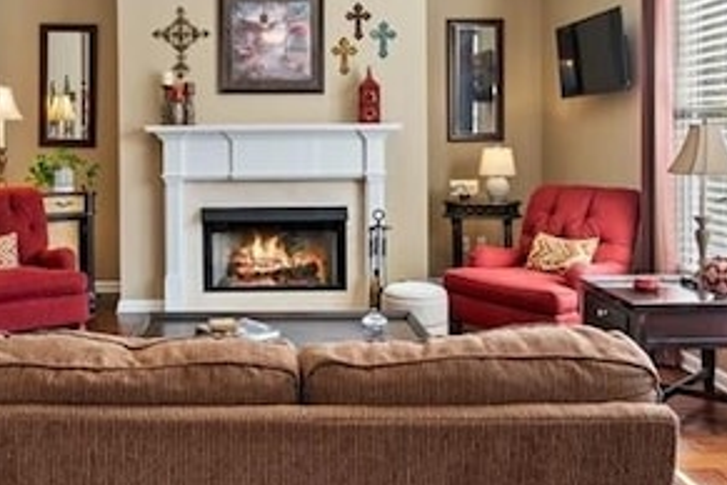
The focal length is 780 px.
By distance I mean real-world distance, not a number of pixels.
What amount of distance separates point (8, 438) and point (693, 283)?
3.29m

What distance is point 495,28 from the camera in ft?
21.8

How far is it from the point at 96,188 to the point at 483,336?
5144 millimetres

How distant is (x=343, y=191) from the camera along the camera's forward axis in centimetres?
570

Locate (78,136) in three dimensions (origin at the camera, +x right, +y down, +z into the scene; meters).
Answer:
(-2.33, -0.86, 6.08)

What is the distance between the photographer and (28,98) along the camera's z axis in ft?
19.7

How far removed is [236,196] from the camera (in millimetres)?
5610

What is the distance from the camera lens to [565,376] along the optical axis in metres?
1.61

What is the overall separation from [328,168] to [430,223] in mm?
1349

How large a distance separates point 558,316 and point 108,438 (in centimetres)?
318

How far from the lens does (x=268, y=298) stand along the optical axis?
568cm

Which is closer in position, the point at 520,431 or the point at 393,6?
the point at 520,431

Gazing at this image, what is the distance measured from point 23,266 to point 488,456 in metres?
3.99

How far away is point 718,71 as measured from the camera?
4273 mm

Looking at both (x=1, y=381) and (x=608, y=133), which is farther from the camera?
(x=608, y=133)

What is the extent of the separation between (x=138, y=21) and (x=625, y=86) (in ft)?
11.2

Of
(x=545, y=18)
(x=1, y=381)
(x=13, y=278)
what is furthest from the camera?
(x=545, y=18)

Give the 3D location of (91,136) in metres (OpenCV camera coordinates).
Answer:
(-2.23, -0.87, 6.11)

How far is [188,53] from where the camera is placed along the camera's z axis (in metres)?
5.51

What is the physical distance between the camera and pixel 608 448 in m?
1.58

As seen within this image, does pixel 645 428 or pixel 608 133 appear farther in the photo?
pixel 608 133

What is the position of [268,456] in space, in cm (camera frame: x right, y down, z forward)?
(-19, 39, 153)

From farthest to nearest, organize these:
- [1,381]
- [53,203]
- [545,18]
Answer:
[545,18]
[53,203]
[1,381]
